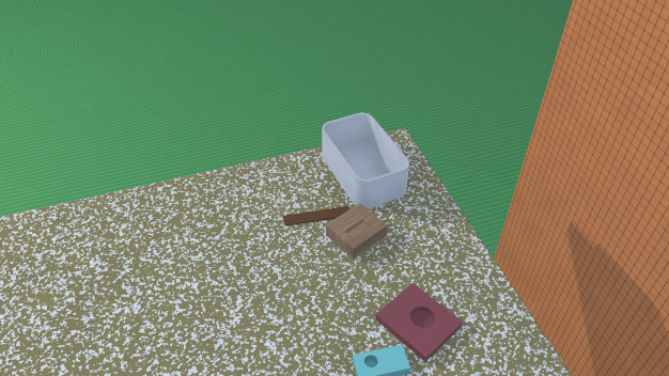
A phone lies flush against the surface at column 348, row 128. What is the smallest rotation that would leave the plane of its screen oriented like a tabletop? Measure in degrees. About 90 deg
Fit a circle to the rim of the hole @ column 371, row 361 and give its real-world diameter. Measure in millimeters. About 18mm
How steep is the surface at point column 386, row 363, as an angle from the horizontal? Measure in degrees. About 0 deg
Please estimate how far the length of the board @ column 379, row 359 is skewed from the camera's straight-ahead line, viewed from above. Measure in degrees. About 77 deg
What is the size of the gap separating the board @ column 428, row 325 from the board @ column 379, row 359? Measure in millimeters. About 9mm
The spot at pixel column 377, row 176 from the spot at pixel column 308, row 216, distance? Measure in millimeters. About 153mm
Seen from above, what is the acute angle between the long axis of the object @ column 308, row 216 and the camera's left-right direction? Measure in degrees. About 11 deg
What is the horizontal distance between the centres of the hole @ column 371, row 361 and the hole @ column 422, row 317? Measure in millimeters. About 103mm
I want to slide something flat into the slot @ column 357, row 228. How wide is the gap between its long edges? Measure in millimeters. About 17mm
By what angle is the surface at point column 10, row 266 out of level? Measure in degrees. About 0 deg
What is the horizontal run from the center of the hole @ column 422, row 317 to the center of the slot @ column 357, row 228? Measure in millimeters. About 177mm
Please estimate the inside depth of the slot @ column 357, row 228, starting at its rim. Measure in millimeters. About 3mm
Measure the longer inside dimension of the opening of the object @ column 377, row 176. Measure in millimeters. About 160mm
